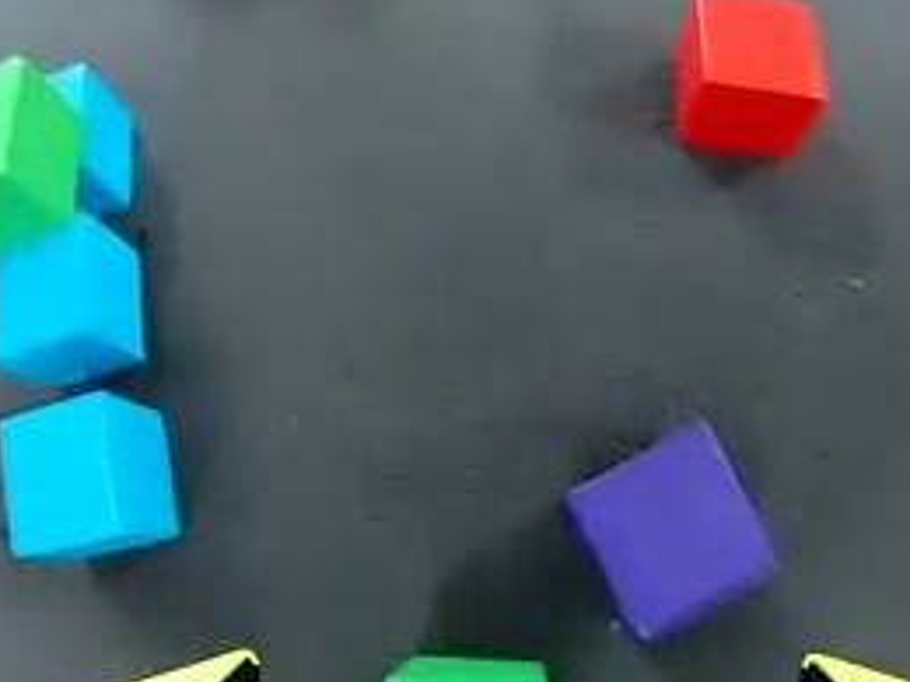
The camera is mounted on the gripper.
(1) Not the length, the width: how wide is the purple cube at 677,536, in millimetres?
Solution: I'd estimate 29 mm.
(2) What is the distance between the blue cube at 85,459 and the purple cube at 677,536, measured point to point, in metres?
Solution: Somewhere around 0.117 m.
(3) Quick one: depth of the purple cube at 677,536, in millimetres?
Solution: Maybe 129 mm.
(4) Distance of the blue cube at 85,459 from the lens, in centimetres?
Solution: The depth is 13.0 cm.
